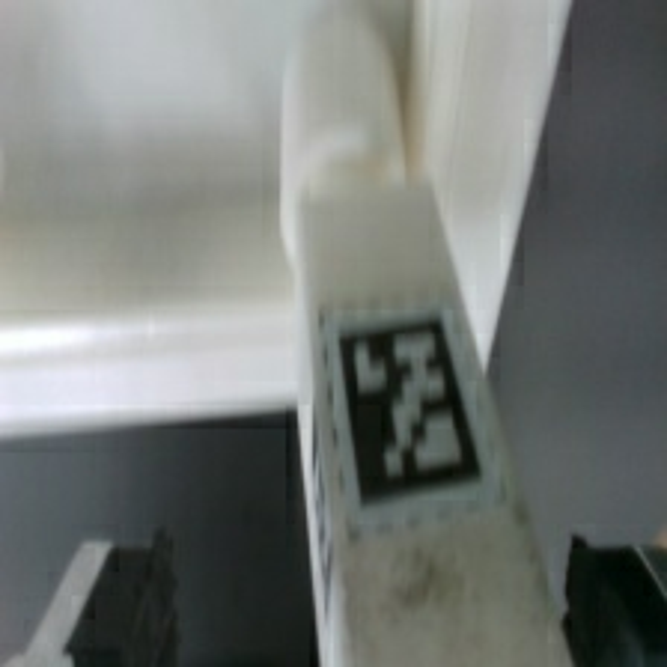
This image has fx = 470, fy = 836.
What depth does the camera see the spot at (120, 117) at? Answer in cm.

14.0 centimeters, roughly.

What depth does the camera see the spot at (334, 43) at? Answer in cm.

11.8 centimeters, roughly.

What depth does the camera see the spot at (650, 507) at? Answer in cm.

31.0 centimeters, roughly.

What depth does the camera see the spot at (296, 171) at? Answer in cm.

11.5 centimeters, roughly.

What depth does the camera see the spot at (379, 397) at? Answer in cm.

8.1 centimeters, roughly.

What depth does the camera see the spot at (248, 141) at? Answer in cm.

14.6 centimeters, roughly.

